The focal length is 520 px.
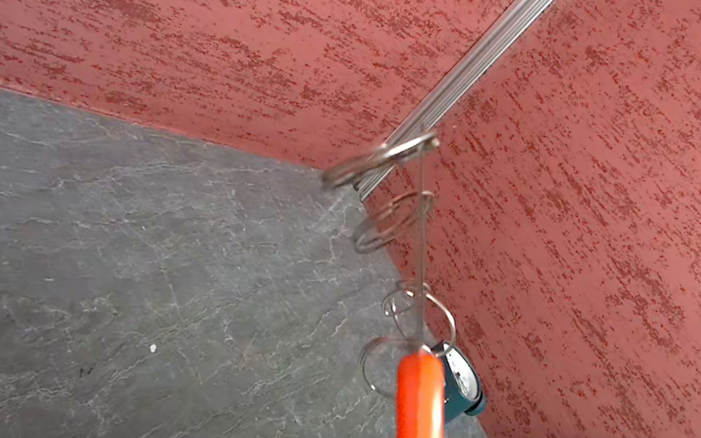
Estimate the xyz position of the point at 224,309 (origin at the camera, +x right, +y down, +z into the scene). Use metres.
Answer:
(-0.127, 0.086, 0.575)

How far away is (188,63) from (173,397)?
365 mm

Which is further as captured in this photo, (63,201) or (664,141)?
(664,141)

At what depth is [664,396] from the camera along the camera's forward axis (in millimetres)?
671

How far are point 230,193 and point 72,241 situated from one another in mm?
221

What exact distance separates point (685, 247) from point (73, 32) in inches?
30.64

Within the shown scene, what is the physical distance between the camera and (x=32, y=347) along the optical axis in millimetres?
428

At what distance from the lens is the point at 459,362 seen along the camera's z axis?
70.6 centimetres

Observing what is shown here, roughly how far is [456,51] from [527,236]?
316 mm

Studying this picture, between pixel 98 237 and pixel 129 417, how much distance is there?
16.6cm

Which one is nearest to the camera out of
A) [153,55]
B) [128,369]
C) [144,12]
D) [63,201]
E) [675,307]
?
[128,369]

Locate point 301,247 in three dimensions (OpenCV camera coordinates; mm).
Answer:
(-62, 33, 734)

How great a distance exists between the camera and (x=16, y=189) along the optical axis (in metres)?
0.500

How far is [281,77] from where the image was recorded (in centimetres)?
73.2

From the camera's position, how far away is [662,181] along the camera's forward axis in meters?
0.688

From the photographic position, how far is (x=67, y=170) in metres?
0.551

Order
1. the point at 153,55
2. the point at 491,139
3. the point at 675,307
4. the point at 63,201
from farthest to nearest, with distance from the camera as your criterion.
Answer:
the point at 491,139
the point at 675,307
the point at 153,55
the point at 63,201

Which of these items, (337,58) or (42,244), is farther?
(337,58)

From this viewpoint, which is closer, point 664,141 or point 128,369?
point 128,369

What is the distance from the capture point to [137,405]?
17.82 inches

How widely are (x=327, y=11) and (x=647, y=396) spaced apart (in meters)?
0.649

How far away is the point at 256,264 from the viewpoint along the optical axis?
25.71 inches

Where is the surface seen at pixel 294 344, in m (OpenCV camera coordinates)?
(-0.058, 0.130, 0.611)
